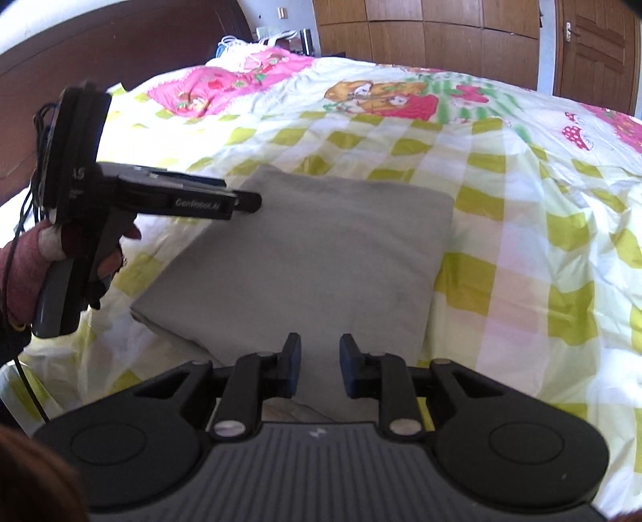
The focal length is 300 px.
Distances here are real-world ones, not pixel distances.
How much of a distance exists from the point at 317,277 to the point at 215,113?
2.153 feet

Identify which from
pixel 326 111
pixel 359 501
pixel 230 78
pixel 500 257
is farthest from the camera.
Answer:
pixel 230 78

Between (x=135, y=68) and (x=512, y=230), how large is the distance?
120.7 cm

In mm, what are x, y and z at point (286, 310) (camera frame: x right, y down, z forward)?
(-19, 25, 184)

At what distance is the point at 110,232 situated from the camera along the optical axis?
15.1 centimetres

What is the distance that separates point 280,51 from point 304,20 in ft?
3.395

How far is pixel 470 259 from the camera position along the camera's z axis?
0.765 feet

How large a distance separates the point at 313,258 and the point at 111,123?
72.2 centimetres

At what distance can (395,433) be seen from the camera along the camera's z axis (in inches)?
2.14

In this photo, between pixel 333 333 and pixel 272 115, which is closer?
pixel 333 333

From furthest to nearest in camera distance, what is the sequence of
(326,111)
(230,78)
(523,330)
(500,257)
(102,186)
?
(230,78) > (326,111) > (500,257) > (523,330) > (102,186)

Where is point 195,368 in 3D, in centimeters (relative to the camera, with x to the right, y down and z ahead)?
(-3.7, 2.9, 8.1)

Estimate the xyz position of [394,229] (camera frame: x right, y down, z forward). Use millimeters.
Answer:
(62, -33, 235)

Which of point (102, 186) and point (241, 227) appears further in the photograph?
point (241, 227)

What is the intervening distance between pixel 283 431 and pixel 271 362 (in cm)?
4.0

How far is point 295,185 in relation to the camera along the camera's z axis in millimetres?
273

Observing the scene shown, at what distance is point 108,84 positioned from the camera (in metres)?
0.682

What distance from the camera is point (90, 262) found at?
0.147 meters

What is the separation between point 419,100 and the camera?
1.825 feet

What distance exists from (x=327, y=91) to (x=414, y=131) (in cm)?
39.6

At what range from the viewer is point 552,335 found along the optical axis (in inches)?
6.86

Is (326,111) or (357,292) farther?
(326,111)

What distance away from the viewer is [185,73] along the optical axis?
75.2cm
